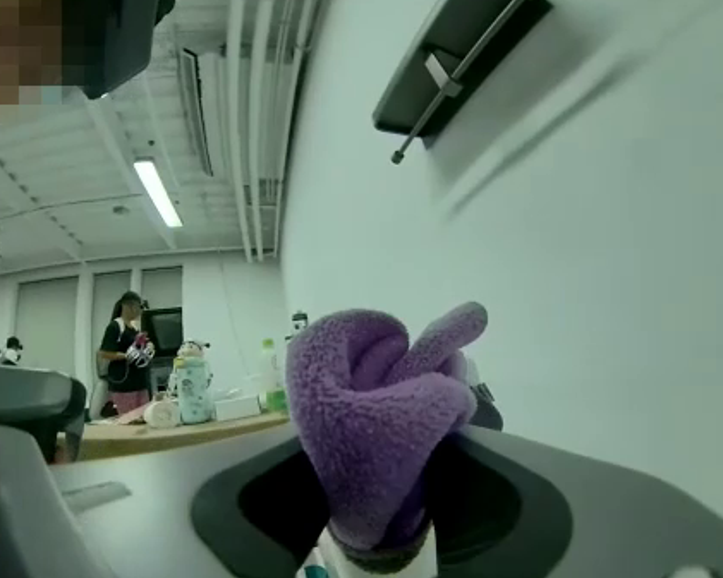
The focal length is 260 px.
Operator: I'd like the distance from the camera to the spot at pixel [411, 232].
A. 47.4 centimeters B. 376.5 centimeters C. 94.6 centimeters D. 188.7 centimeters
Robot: A
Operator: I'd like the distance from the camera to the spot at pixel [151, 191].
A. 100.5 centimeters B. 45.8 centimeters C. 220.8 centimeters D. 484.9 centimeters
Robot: C
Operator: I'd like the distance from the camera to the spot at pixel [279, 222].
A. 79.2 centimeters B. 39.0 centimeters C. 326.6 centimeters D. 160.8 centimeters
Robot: C
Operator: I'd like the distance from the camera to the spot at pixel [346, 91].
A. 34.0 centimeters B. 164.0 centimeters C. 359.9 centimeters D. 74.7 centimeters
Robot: D
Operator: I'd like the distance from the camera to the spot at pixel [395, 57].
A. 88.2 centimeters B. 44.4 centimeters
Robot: B
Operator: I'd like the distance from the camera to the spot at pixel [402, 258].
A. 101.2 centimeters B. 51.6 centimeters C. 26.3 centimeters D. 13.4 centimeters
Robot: B
